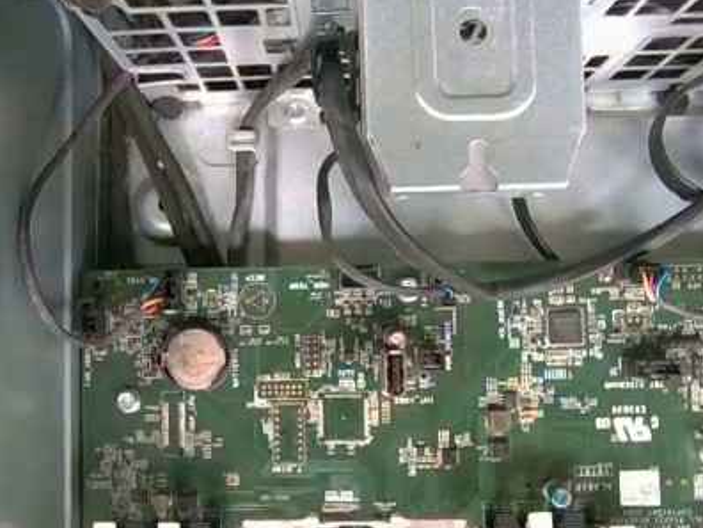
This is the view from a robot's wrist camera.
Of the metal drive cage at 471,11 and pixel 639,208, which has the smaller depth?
metal drive cage at 471,11

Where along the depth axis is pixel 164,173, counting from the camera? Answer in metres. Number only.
0.247

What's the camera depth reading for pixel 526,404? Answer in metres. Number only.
0.235

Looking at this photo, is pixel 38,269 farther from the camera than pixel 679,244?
no

